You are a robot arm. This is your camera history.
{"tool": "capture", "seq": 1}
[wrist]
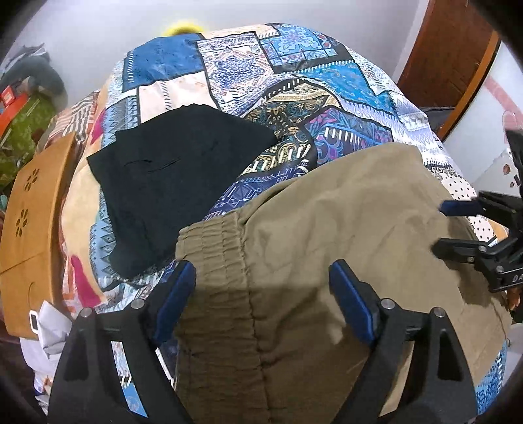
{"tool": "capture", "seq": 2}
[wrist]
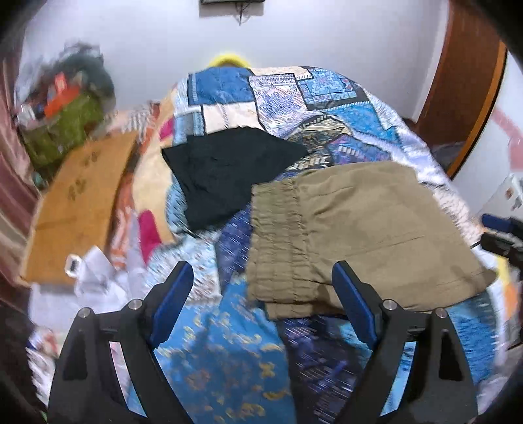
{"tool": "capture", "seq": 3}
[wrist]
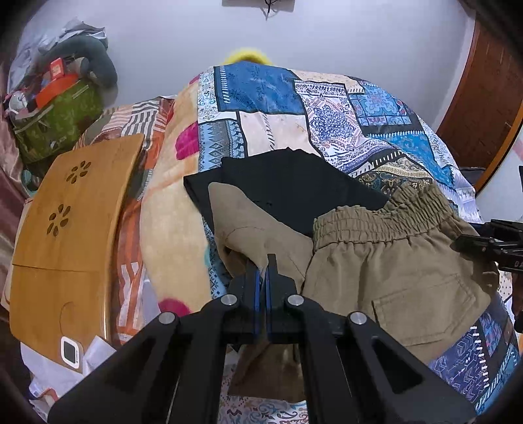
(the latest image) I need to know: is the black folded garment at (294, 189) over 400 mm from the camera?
no
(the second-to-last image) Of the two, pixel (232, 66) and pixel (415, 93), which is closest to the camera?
Pixel (232, 66) is nearer.
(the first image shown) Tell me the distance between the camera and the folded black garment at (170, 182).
249 mm.
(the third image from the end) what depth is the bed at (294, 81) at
Close to 299 mm.
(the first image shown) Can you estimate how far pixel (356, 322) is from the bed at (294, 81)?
Roughly 360 mm in a straight line.
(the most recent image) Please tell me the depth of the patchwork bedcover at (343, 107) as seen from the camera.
The patchwork bedcover at (343, 107) sits about 475 mm away.
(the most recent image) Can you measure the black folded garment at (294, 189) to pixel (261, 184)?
Close to 54 mm.
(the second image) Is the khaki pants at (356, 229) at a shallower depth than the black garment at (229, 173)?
yes
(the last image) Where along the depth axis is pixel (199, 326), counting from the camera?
Pixel (199, 326) sits about 60 mm away.
